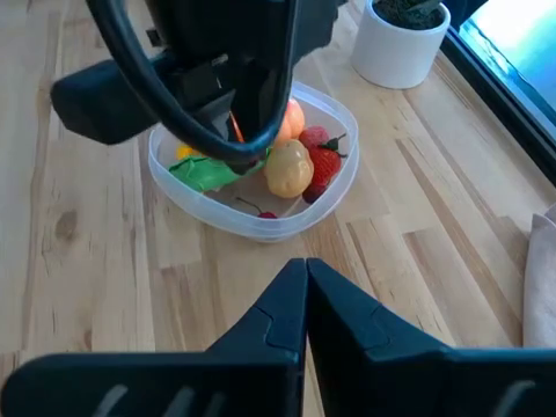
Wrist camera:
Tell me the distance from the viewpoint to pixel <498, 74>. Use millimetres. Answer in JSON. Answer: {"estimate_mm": 506}
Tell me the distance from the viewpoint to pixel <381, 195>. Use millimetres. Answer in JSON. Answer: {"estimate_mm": 381}
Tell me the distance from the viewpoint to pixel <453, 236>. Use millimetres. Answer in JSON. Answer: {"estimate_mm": 360}
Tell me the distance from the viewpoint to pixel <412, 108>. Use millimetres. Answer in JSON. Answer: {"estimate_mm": 470}
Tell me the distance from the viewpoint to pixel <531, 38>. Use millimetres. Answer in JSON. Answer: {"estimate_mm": 1955}
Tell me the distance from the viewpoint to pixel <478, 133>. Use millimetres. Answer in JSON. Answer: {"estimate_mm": 453}
